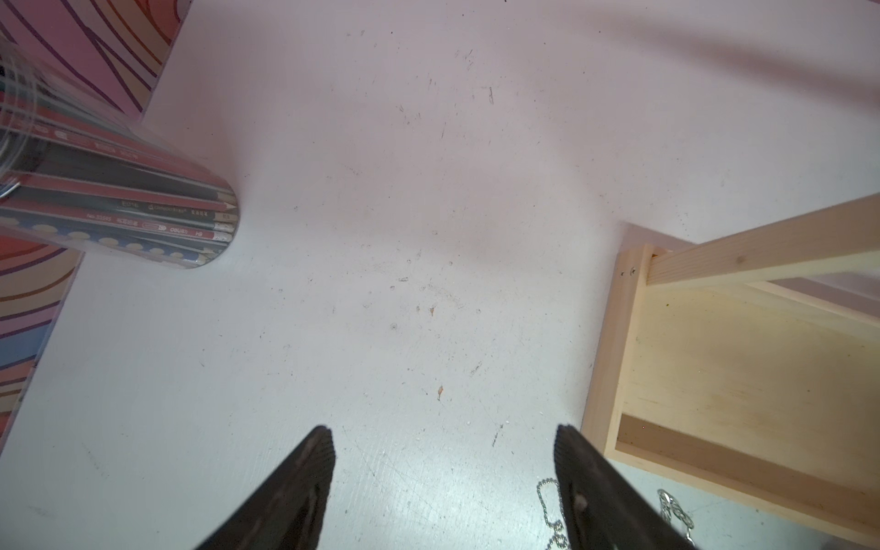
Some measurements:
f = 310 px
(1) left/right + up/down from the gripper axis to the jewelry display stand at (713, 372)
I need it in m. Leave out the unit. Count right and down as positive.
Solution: [0.229, 0.099]
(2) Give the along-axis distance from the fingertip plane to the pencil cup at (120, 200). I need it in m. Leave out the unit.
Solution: 0.116
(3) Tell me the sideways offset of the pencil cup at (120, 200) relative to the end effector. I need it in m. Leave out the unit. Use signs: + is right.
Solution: -0.188
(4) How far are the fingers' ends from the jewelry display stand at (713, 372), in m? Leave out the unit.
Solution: 0.282
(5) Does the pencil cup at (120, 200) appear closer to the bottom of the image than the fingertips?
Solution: no
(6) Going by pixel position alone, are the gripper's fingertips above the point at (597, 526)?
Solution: yes
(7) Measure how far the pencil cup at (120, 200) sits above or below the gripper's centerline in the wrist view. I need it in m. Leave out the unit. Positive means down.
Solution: -0.041
